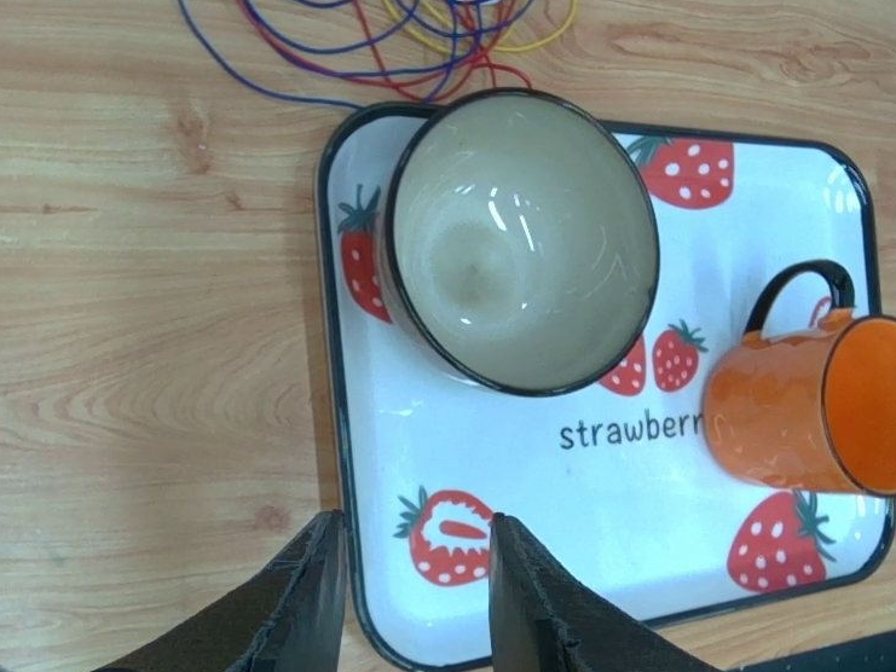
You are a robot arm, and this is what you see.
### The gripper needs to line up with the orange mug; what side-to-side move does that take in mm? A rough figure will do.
186 mm right.

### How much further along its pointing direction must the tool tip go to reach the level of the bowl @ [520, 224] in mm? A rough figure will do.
239 mm.

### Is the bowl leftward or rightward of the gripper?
Right.

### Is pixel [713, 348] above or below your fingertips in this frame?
Above.

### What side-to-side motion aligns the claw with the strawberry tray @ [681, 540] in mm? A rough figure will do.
144 mm right.

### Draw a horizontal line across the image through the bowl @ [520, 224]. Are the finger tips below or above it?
Below.

